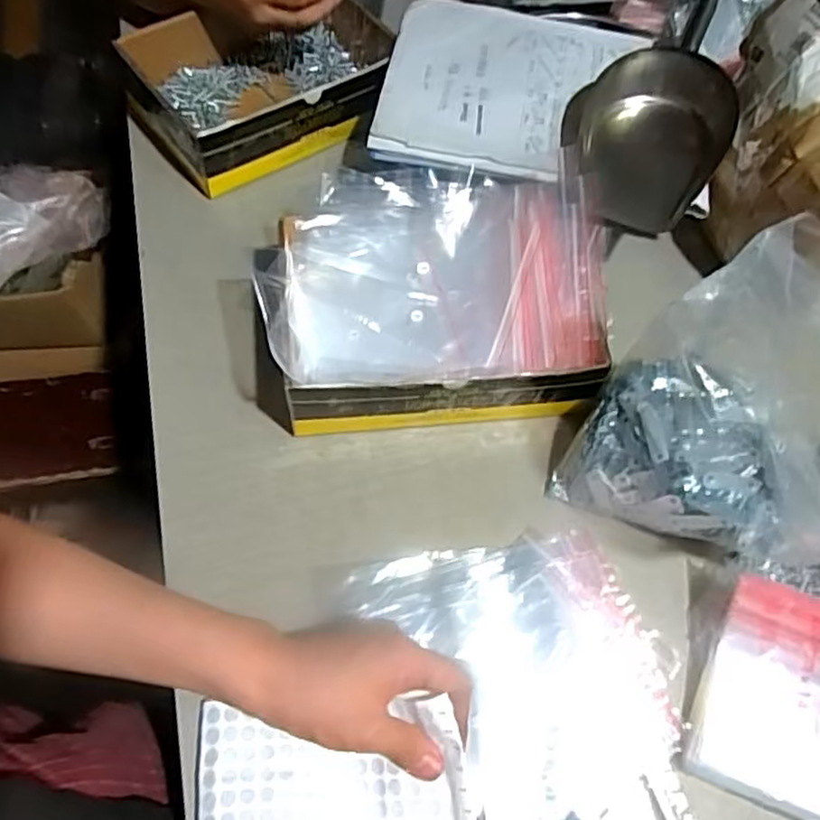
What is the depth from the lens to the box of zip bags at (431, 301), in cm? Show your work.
Edge pixels: (253, 297), (603, 297)
Actual span across the line of sight ~ 29.4 cm
Apparent span = 603 - 253 = 350 px
Focal length ~ 680 px
Depth = focal length * actual span / apparent span = 680 * 29.4 / 350 = 57.1 cm
